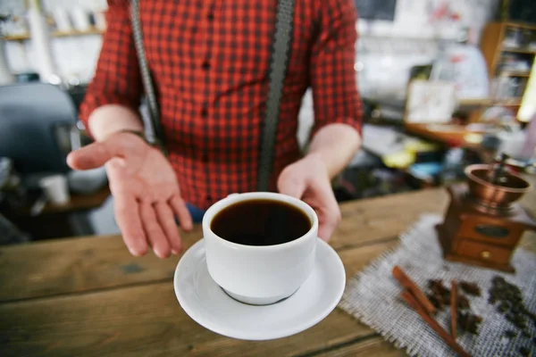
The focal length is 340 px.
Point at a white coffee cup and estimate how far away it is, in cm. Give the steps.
Location: (260, 260)
Opposite edges: (205, 255), (314, 258)
Size in the image = √((314 - 205)² + (258 - 255)²) = 109 px
Actual size ≈ 9.7 cm
Depth = focal length · actual size / size in the image = 340 · 9.7 / 109 = 30.3 cm
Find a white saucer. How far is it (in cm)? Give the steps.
Location: (259, 316)
Opposite edges: (177, 298), (339, 298)
Size in the image = 339 - 177 = 162 px
Actual size ≈ 15.2 cm
Depth = focal length · actual size / size in the image = 340 · 15.2 / 162 = 31.9 cm
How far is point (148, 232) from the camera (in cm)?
41.0
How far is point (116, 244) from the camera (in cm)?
51.0
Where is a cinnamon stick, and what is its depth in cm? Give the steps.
Location: (453, 308)
Opposite edges: (453, 280), (454, 338)
Size in the image = √((454 - 453)² + (338 - 280)²) = 58 px
Actual size ≈ 6.7 cm
Depth = focal length · actual size / size in the image = 340 · 6.7 / 58 = 39.3 cm
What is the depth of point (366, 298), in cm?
40.7
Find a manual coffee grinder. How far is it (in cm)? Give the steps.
Location: (485, 217)
Opposite edges: (471, 263), (504, 156)
Size in the image = √((504 - 471)² + (263 - 156)²) = 112 px
Actual size ≈ 15.6 cm
Depth = focal length · actual size / size in the image = 340 · 15.6 / 112 = 47.4 cm
